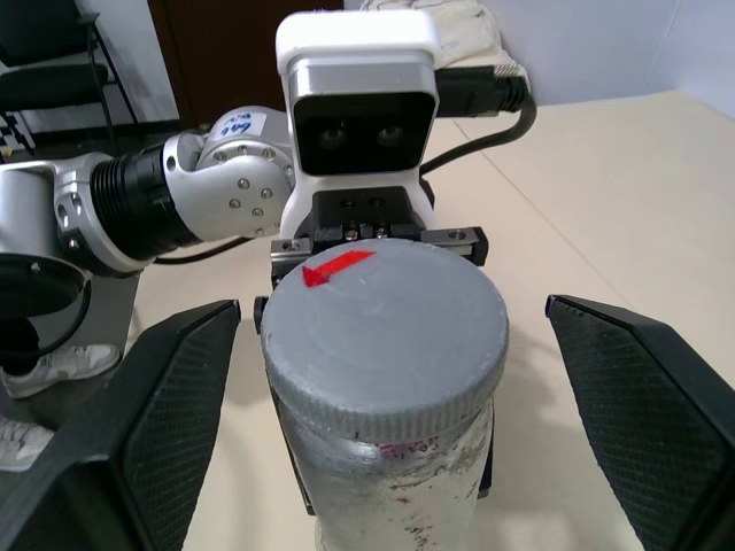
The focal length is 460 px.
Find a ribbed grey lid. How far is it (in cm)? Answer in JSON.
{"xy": [386, 352], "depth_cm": 7.5}
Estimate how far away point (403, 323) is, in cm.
7.9
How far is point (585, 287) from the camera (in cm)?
38.1
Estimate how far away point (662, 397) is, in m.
0.066
